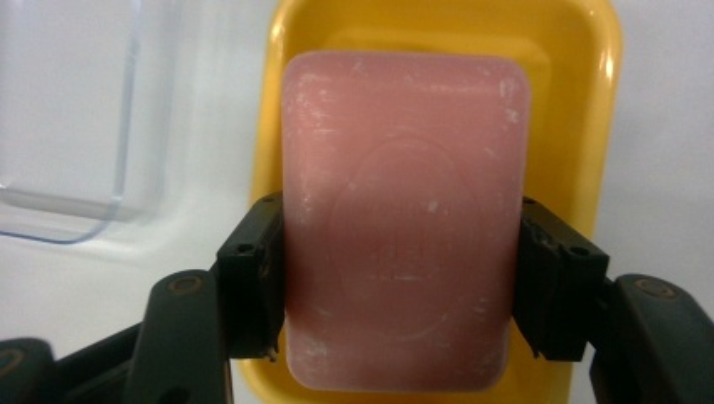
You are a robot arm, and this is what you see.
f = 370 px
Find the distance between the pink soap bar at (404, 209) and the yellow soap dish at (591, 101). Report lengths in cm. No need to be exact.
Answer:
approx. 6 cm
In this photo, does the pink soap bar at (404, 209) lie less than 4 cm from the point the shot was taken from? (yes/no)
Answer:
no
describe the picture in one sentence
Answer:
A black two-fingered gripper holds a pink bar of soap over a yellow tray on a white surface, with a clear plastic container partly visible at the left.
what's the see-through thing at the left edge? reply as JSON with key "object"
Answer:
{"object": "clear plastic container or tray"}
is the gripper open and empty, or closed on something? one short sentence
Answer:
It's closed on something.
